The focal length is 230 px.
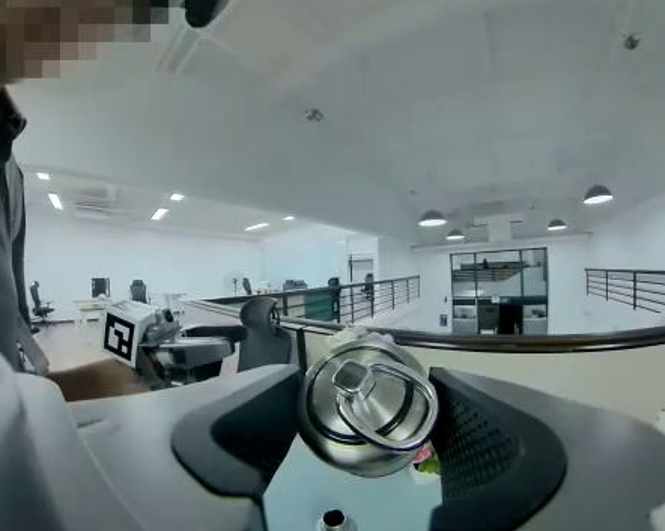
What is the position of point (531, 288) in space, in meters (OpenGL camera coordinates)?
(5.750, -0.712, -5.070)

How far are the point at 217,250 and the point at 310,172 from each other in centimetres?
391.3

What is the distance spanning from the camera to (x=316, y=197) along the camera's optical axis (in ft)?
12.088

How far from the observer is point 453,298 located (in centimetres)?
624.6

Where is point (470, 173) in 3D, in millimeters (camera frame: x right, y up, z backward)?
(2770, 1898, -3888)

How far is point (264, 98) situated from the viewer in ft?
8.411

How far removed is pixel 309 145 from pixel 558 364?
12.196 ft

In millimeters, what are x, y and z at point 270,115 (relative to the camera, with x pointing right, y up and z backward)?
(-896, 2006, -2716)

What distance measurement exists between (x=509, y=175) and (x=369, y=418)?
5.445 m

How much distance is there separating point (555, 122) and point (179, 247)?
26.471 ft

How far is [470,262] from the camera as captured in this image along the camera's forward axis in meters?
6.086

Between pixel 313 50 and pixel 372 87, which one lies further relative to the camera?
pixel 372 87

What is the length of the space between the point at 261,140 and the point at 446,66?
2.457m

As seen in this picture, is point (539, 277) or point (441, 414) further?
point (539, 277)

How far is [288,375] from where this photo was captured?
9.8cm

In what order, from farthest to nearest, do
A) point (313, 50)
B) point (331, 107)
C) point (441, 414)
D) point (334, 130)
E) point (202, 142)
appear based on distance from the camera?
point (334, 130) → point (331, 107) → point (202, 142) → point (313, 50) → point (441, 414)

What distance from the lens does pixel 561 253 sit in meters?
4.474

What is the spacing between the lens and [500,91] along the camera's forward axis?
1935 millimetres

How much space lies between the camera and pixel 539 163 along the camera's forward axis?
9.938 ft

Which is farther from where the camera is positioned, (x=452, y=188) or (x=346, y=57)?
(x=452, y=188)

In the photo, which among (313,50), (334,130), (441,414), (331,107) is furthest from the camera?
(334,130)

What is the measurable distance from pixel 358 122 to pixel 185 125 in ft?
7.424

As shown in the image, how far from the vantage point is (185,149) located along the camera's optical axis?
7.124 ft
